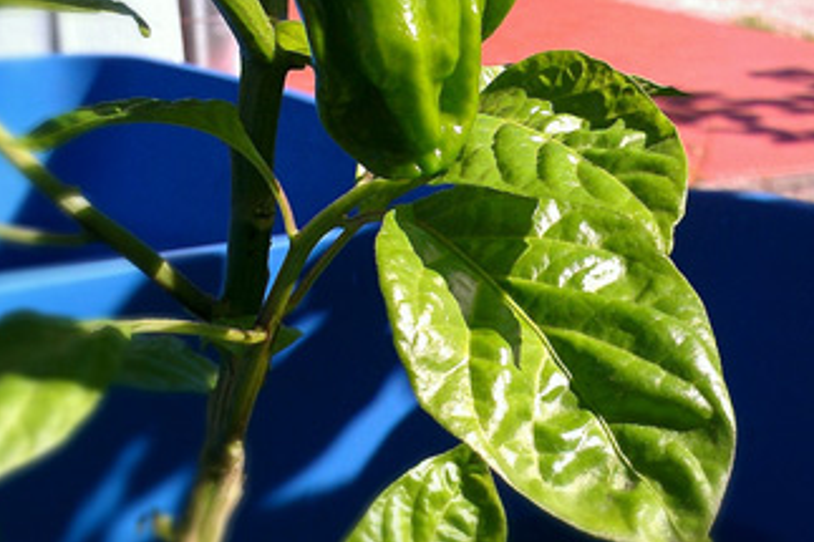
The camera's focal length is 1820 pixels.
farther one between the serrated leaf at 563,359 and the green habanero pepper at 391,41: the serrated leaf
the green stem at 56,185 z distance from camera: 12.5 inches
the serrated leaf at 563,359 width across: 2.0 inches
